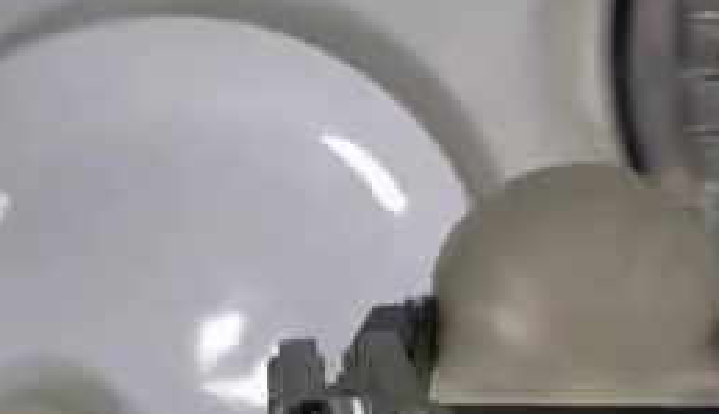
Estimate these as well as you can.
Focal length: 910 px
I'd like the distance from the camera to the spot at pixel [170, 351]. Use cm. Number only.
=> 50.9
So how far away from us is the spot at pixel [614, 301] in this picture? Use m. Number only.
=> 0.214
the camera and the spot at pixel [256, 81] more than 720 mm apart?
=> No.
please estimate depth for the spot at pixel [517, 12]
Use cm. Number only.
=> 49.3
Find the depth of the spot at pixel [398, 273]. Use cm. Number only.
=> 50.5
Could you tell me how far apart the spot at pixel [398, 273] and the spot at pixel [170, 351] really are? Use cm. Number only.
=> 12.3
